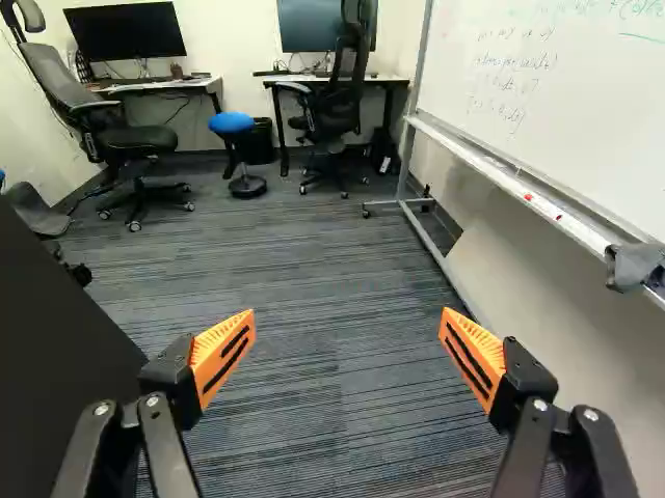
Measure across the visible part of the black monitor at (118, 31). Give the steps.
Real span ≈ 81.1 cm
Edges: (74, 34), (179, 28)
Span in the image = sqrt((179 - 74)^2 + (34 - 28)^2) = 105 px
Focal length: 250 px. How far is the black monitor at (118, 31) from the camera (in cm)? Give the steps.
Distance = focal length * real span / span in the image = 250 * 81.1 / 105 = 193.1 cm
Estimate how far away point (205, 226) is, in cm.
176.3
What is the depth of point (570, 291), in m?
0.785
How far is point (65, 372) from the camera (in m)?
0.593
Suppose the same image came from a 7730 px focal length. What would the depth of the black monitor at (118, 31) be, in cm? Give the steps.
Distance = focal length * real span / span in the image = 7730 * 81.1 / 105 = 5970.5 cm
